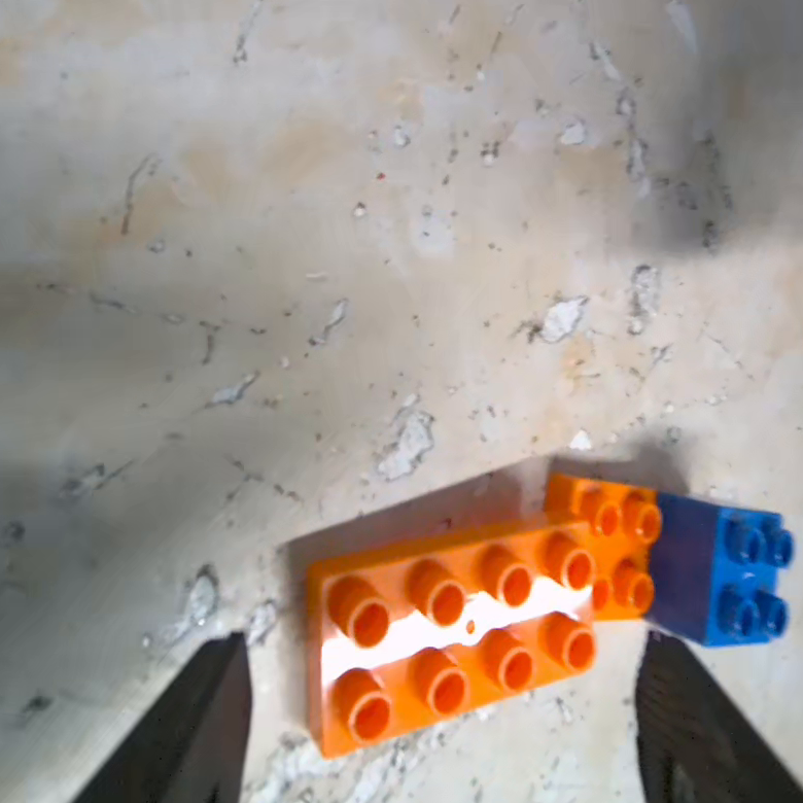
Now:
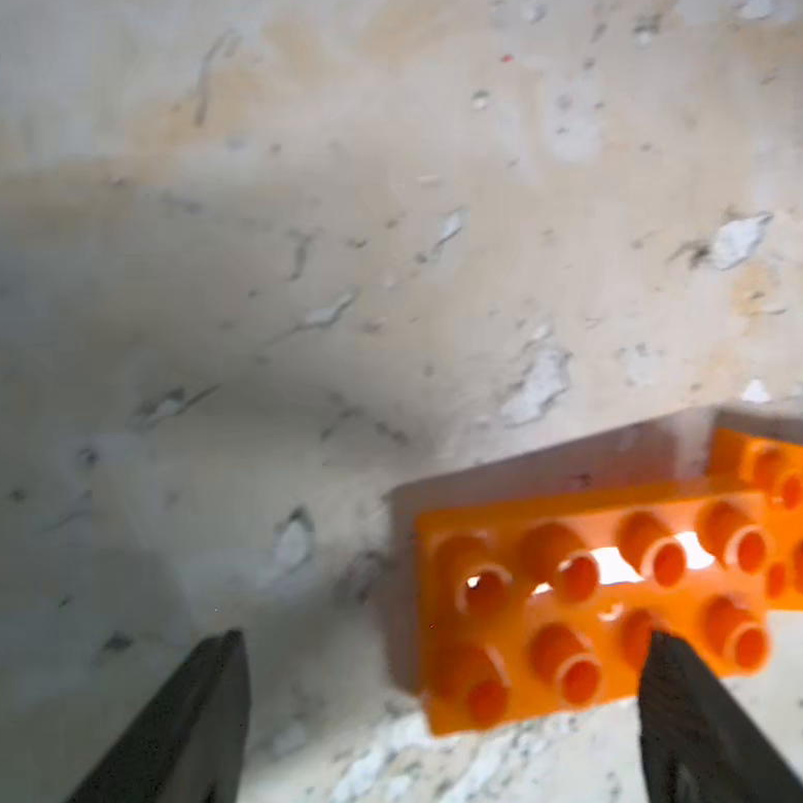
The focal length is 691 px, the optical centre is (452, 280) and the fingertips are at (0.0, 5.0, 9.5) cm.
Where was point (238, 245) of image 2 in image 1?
[155, 336]
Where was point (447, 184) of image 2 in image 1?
[333, 280]
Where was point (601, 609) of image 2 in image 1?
[464, 630]
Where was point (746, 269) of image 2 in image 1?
[570, 341]
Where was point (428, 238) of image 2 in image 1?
[318, 324]
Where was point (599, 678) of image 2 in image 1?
[464, 689]
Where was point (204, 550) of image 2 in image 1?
[120, 610]
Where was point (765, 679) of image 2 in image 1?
[594, 679]
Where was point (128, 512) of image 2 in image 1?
[50, 580]
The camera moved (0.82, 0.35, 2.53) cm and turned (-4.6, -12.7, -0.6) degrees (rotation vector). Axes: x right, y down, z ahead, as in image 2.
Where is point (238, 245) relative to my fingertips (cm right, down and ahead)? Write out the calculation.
Same point in image 1: (155, 336)
Lens distortion: small
Corrected for the turn = (155, 336) rotated by (4.6, 12.7, 0.6) degrees = (324, 276)
Shift in x = 324 - 238 = 86 px
Pixels from centre = 324 - 452 = -128 px
Depth = (focal length * move right - pixels from centre * move ahead) / shift = (691 * 0.82 - (-128) * 2.53) / 86 = (566.62 - (-323.84)) / 86 = 890.46 / 86 = 10.4 cm
Right of the camera = (x - centre x) * depth / focal length = (238 - 452) * 10.4 / 691 = -3.2 cm
Down from the camera = (y - centre y) * depth / focal length = (245 - 280) * 10.4 / 691 = -0.5 cm
Offset = (right, down, depth) - fingertips = (-3.2, -0.5, 10.4) - (0.0, 5.0, 9.5) = (-3.2, -5.5, 0.9) cm
If I closed now, would that point be between the fingertips? no
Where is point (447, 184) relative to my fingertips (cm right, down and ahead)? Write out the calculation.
Same point in image 1: (333, 280)
Lens distortion: small
Corrected for the turn = (333, 280) rotated by (4.6, 12.7, 0.6) degrees = (488, 224)
Shift in x = 488 - 447 = 41 px
Pixels from centre = 488 - 452 = 36 px
Depth = (focal length * move right - pixels from centre * move ahead) / shift = (691 * 0.82 - 36 * 2.53) / 41 = (566.62 - 91.08) / 41 = 475.54 / 41 = 11.6 cm
Right of the camera = (x - centre x) * depth / focal length = (447 - 452) * 11.6 / 691 = -0.1 cm
Down from the camera = (y - centre y) * depth / focal length = (184 - 280) * 11.6 / 691 = -1.6 cm
Offset = (right, down, depth) - fingertips = (-0.1, -1.6, 11.6) - (0.0, 5.0, 9.5) = (-0.1, -6.6, 2.1) cm
If I closed now, would that point be between the fingertips? no
